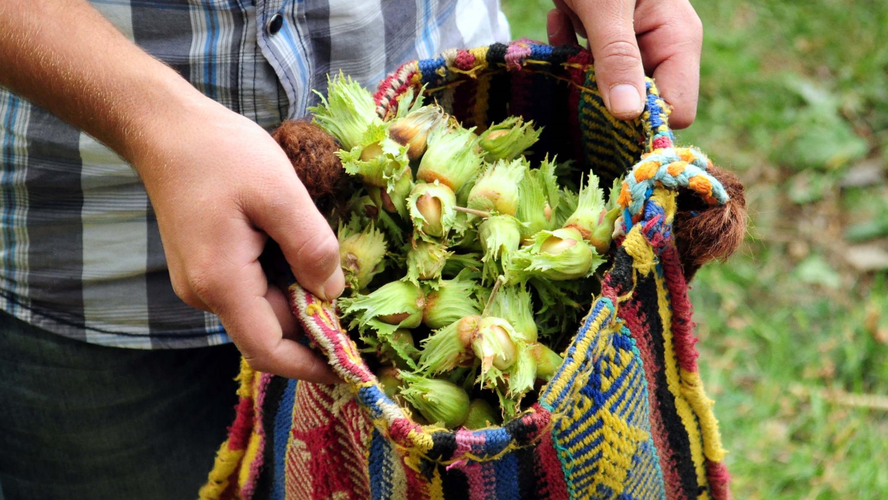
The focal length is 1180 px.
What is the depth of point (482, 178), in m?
0.91
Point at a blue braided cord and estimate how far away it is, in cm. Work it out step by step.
Pixel: (670, 179)
Edge pixels: (628, 183), (714, 177)
Apparent size = √((714 − 628)² + (183 − 177)²) = 86 px
Real size ≈ 6.0 cm
Depth = focal length × real size ÷ apparent size = 1180 × 6.0 ÷ 86 = 82.3 cm
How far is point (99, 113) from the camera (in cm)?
81.6
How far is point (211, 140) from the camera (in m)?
0.78
